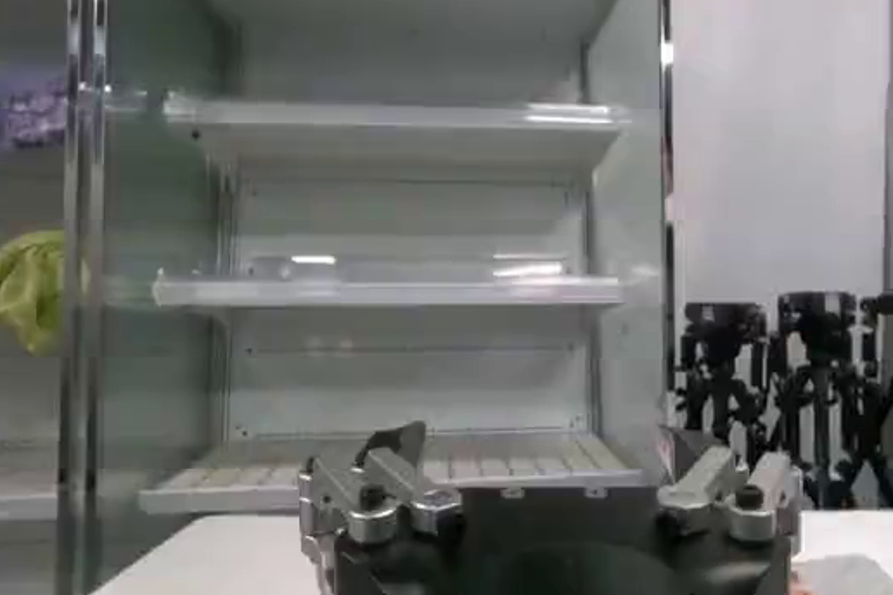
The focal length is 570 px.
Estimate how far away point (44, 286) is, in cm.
97.8
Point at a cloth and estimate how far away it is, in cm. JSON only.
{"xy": [19, 272], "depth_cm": 98.0}
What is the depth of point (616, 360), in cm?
127.5
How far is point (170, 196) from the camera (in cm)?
115.5
